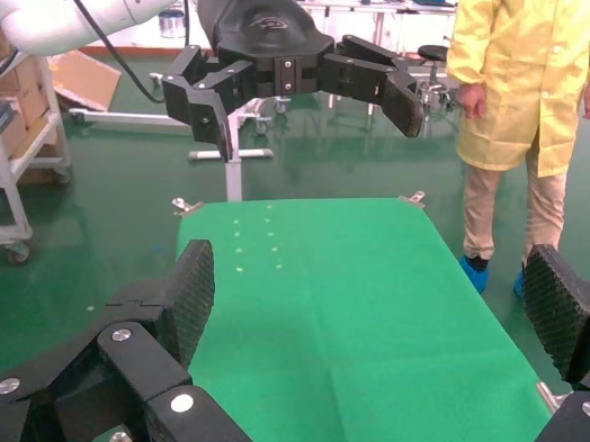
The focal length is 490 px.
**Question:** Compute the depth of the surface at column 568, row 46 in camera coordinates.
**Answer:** 1.184 m.

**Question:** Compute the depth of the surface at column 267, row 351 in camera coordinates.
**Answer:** 0.810 m.

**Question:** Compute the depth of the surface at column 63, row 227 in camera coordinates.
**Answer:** 2.124 m.

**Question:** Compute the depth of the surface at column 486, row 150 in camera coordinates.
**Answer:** 1.419 m.

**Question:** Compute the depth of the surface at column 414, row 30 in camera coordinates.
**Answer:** 3.672 m.

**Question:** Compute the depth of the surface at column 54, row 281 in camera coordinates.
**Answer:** 1.826 m.

